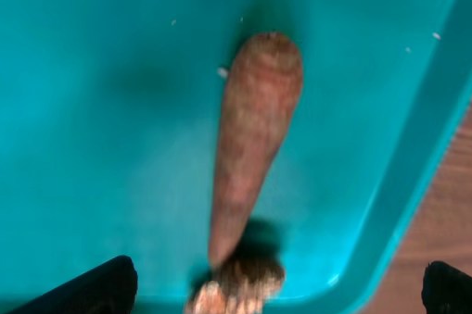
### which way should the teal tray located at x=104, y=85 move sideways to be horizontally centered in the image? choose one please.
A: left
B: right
B: right

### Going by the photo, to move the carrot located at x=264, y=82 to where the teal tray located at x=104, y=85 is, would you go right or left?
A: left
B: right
A: left

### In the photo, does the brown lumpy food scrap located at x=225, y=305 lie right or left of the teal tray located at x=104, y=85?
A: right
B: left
A: right

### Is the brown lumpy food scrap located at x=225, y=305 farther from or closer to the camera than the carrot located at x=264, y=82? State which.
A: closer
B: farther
B: farther

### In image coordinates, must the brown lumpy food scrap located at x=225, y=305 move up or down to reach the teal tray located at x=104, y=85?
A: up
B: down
A: up

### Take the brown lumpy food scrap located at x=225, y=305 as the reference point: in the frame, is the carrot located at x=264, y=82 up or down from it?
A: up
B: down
A: up

